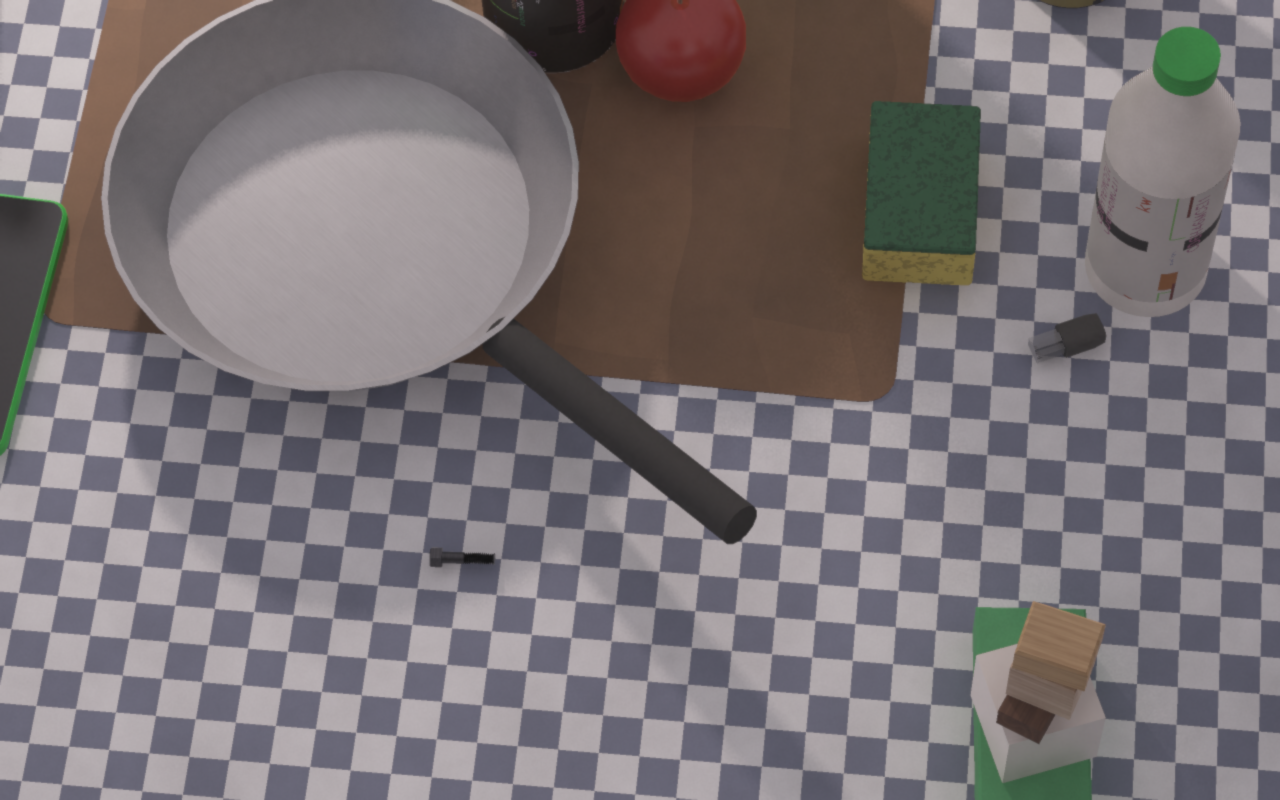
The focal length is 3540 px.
> Give me the range from the camera to the pan @ (365,211). I need it in m. No need to be exact. Return JSON.
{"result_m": 1.8}
> how far away is the pan @ (365,211) from the bottle @ (1163,179)
I need it in m. No need to be exact. Return JSON.
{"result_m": 0.4}
> How far away does the bottle @ (1163,179) sit from the point where this was shot, in m? No need to be exact. Return JSON.
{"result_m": 1.7}
> Checking: how far is the bolt @ (458,557) from the plug @ (1068,338), in m? No need to be exact. Return JSON.
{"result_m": 0.3}
